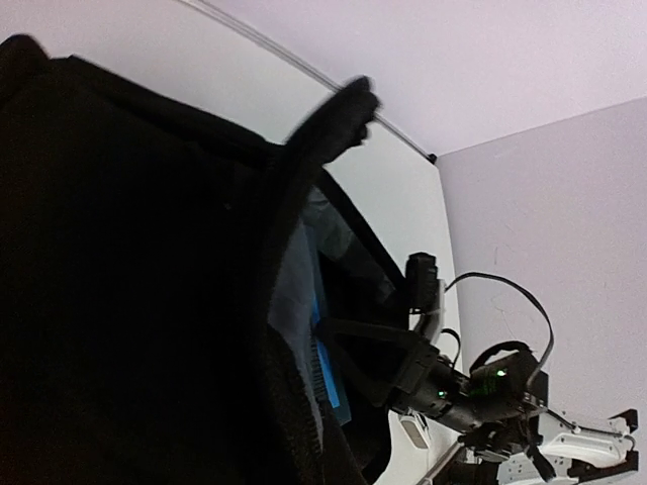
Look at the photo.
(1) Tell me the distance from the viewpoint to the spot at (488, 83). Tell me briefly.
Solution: About 58.6 centimeters from the camera.
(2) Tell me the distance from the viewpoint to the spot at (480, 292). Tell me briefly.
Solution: About 80.2 centimeters from the camera.
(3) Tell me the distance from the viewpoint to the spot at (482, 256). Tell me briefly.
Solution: About 81.3 centimeters from the camera.
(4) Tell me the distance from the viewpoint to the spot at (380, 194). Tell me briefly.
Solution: About 59.0 centimeters from the camera.
